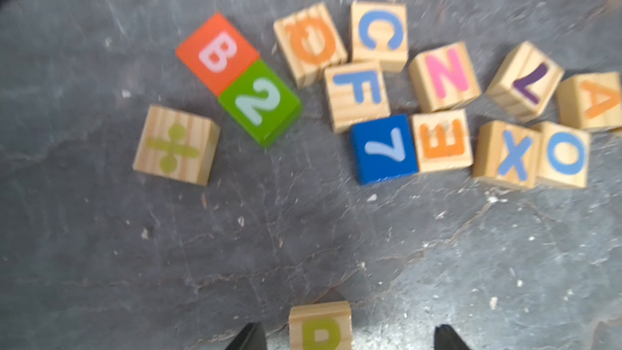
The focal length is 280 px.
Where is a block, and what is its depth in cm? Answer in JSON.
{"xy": [180, 137], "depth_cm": 13.1}
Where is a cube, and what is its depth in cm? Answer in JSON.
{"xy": [527, 80], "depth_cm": 15.5}
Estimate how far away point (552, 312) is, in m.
0.16
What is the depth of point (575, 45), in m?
0.18
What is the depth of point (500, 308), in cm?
15.6
